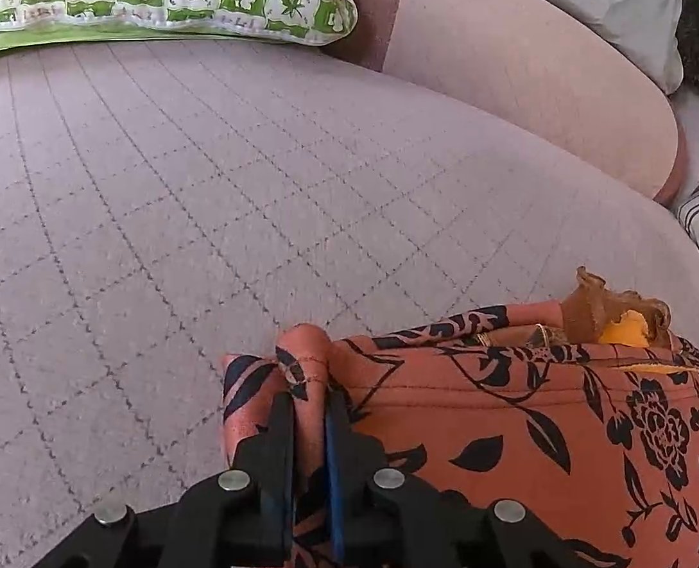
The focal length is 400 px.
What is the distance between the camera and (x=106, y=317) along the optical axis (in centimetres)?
11.9

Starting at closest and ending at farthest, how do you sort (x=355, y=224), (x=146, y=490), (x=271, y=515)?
(x=271, y=515), (x=146, y=490), (x=355, y=224)

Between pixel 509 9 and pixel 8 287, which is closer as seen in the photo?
pixel 8 287

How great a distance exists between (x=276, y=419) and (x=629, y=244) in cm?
40.1

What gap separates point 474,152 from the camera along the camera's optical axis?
32.7cm

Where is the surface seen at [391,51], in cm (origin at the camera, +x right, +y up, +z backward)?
(6.0, 28.8, -42.8)

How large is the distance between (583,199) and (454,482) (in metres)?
0.371

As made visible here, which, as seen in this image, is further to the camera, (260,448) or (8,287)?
(8,287)

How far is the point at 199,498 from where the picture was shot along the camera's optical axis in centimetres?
6.2

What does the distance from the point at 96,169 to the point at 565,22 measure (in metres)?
0.606

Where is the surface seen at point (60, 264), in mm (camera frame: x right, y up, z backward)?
(-114, 9, -126)

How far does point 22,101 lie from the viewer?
18.7 centimetres

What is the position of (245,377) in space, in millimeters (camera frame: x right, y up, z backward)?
(-31, -28, -113)

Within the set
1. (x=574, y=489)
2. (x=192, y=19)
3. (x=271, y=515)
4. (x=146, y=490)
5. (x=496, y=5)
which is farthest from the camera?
(x=496, y=5)

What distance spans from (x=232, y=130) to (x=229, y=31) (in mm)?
183

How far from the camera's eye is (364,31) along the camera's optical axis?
0.410 metres

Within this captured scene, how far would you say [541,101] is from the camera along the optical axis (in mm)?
466

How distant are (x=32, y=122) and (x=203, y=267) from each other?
177 millimetres

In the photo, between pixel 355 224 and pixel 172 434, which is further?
pixel 355 224

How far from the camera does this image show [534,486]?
0.345ft

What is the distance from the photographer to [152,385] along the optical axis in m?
0.110

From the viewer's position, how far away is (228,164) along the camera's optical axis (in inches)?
7.92

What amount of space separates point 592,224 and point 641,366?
184mm
